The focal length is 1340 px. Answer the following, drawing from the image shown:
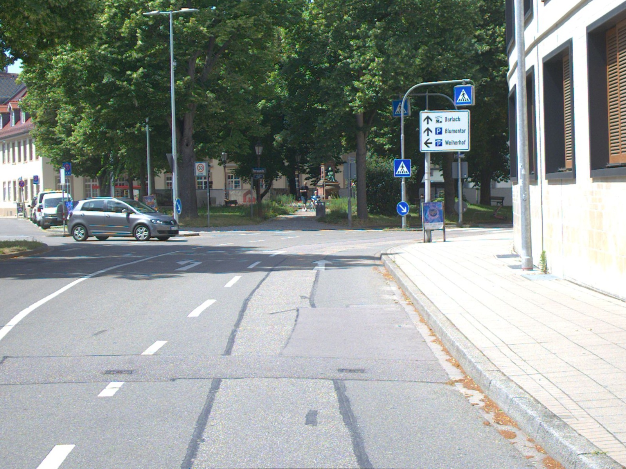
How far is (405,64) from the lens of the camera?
6115 centimetres

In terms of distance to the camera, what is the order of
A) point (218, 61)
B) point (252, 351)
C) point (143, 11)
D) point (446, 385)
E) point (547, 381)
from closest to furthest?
point (547, 381) → point (446, 385) → point (252, 351) → point (143, 11) → point (218, 61)

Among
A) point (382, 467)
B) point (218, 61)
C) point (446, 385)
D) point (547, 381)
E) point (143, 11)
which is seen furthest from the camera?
point (218, 61)

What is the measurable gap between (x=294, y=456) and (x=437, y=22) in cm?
5738

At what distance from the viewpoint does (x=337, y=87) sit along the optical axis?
65145 mm

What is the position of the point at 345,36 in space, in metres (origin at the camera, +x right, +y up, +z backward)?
(1.54, 9.32, -63.43)

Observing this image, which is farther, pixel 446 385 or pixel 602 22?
pixel 602 22

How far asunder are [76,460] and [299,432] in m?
1.53

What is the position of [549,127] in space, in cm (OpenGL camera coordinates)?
(425, 192, -2414)

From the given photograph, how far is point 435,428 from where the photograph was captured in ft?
29.2

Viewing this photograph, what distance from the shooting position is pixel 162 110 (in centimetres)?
6345

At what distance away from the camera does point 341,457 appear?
309 inches

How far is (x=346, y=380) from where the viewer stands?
11215mm

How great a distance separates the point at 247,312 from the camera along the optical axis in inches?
704

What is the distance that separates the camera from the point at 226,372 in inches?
459

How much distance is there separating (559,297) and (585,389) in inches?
314

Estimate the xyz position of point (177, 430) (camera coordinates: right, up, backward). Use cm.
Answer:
(-89, -129, -884)

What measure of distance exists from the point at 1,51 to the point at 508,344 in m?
33.1

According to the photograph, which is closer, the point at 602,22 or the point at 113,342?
the point at 113,342

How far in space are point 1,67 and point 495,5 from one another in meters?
41.9

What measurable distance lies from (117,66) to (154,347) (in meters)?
47.1

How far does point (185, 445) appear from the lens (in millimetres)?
8275

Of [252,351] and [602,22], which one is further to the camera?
[602,22]
